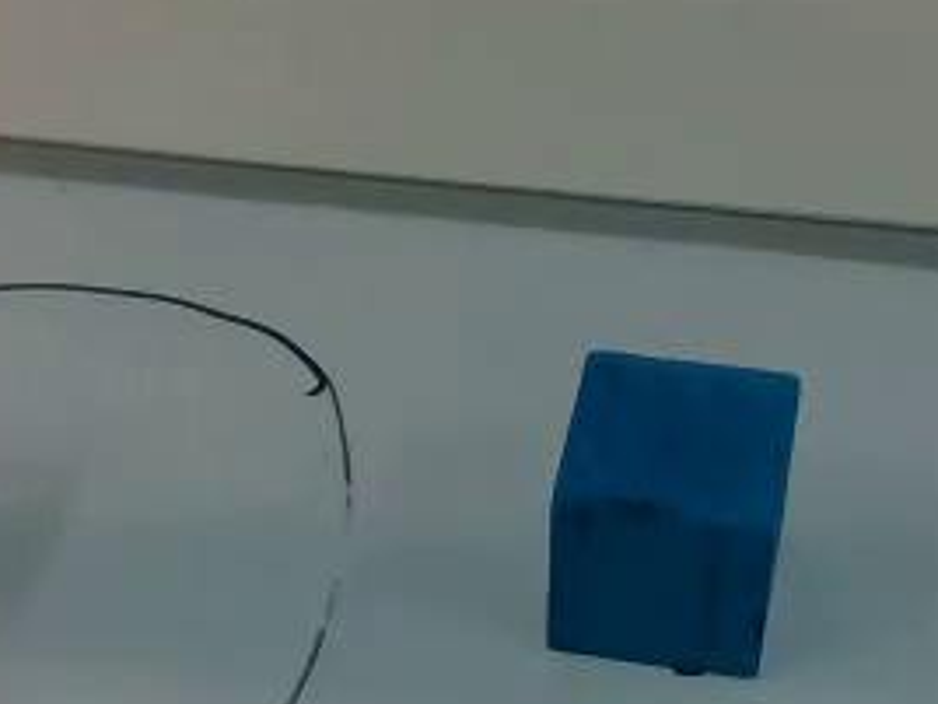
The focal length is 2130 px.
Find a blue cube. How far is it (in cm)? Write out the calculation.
Location: (673, 513)
Edges: (647, 662), (687, 364)
Apparent span = sqrt((687 - 647)^2 + (662 - 364)^2) = 301 px
True span: about 6.9 cm
Depth = focal length * true span / apparent span = 2130 * 6.9 / 301 = 48.8 cm
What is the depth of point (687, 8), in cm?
68.2
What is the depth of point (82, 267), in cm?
59.1
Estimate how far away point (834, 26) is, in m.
0.68
